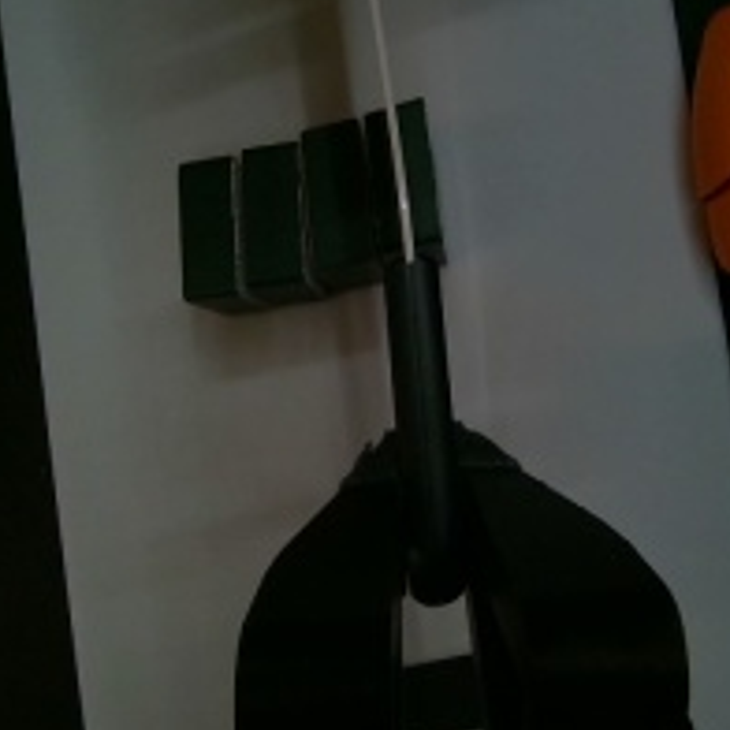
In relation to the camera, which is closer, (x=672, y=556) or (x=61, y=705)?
(x=672, y=556)

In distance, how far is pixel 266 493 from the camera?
23.9 centimetres

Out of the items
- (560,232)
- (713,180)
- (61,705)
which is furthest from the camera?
(61,705)

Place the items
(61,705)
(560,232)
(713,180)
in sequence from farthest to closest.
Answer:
(61,705)
(560,232)
(713,180)

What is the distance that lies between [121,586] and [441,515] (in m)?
0.191

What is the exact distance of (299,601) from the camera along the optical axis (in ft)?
0.260

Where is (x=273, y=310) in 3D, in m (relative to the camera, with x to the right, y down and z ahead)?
(-0.037, -0.016, 0.241)

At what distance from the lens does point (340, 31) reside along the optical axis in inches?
9.40

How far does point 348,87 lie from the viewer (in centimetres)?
23.7

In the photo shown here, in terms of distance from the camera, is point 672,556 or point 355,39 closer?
point 672,556

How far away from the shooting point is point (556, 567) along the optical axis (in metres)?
0.080

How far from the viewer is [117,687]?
248 millimetres

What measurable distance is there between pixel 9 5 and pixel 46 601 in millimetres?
197

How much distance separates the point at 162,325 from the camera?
0.250 meters

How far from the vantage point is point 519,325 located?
0.725 ft

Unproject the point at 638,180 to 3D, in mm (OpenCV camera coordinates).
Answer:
(103, -52, 214)

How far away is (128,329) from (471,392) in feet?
0.474

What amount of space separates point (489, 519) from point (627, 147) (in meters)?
0.164

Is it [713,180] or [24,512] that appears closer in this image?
[713,180]

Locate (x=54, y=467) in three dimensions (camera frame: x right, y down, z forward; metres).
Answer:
(-0.133, 0.033, 0.257)

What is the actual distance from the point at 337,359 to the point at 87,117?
0.444 ft

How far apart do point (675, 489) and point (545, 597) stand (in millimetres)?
162

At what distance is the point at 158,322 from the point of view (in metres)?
0.250
